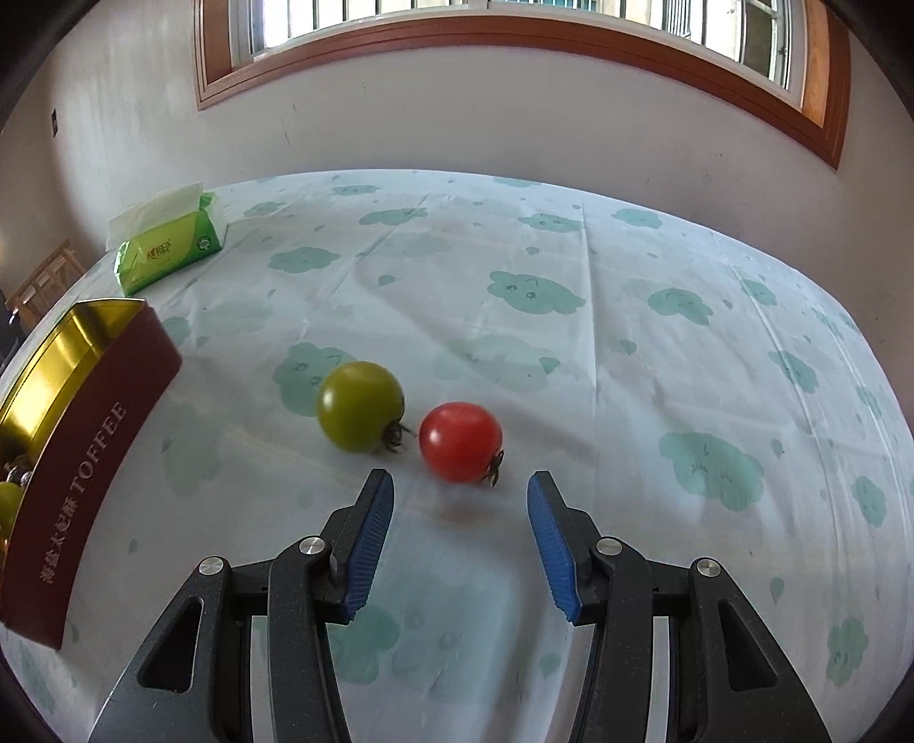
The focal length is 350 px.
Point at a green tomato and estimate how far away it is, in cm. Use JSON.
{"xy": [360, 398], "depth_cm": 12.8}
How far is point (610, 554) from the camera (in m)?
0.070
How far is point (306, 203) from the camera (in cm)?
35.5
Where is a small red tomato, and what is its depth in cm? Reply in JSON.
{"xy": [458, 437], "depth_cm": 12.4}
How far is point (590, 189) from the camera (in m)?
0.552
